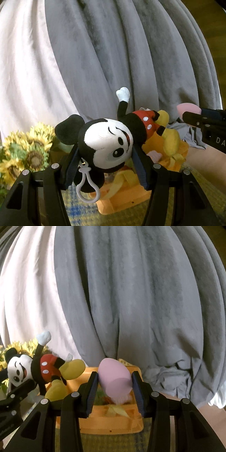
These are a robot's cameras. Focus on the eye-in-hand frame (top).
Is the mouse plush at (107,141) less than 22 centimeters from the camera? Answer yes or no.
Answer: Yes.
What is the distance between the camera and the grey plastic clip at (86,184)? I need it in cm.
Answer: 9
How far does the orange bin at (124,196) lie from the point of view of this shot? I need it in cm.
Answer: 20
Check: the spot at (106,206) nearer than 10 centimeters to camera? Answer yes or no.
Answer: No.
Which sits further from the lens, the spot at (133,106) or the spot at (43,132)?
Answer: spot at (133,106)
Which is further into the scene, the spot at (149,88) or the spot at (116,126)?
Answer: spot at (149,88)
